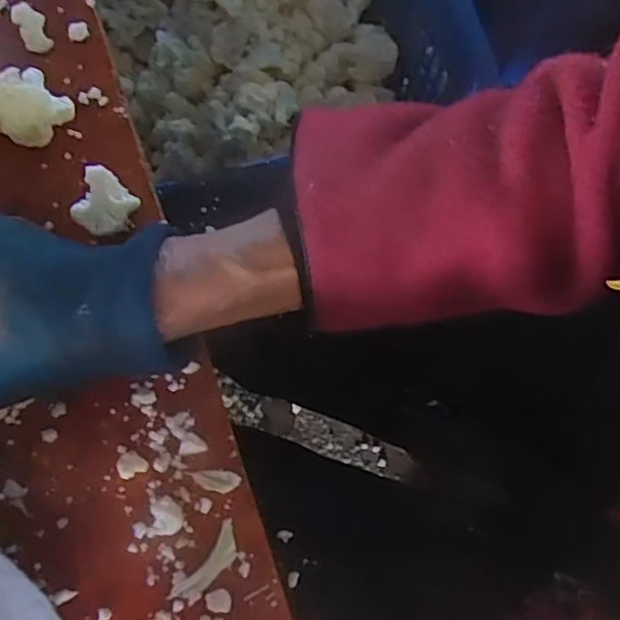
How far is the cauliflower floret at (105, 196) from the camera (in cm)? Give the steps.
Edge pixels: (116, 176), (89, 233)
True size ~ 3.1 cm
Size in the image = sqrt((116 - 89)**2 + (233 - 176)**2) = 63 px
Focal length ~ 660 px
Depth = focal length * true size / size in the image = 660 * 3.1 / 63 = 32.5 cm
